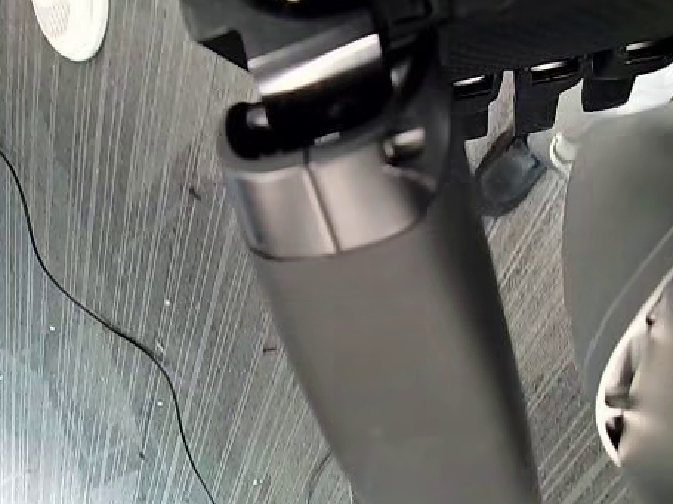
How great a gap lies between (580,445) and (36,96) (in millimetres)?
1061

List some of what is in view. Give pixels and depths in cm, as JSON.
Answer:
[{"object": "floor", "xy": [8, 269], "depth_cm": 100.3}]

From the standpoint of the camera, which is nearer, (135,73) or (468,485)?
(468,485)

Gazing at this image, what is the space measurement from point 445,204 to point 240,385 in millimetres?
817

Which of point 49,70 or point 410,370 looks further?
point 49,70

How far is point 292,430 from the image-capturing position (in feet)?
2.590

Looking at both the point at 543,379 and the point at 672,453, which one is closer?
the point at 672,453

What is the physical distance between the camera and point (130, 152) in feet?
2.458

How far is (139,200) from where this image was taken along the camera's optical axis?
30.43 inches

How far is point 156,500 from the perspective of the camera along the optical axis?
1.002 metres

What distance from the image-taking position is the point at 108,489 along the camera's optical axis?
1061 millimetres

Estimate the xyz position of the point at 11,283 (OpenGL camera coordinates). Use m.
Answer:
(-0.731, -0.070, -1.011)

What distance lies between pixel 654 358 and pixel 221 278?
0.696 metres

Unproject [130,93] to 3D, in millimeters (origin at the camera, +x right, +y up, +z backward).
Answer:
(-323, 249, -711)

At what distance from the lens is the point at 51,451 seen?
1117 millimetres

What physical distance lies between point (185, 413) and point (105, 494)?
1.344ft

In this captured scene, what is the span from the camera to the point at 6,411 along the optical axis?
1157mm

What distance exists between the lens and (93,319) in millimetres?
923
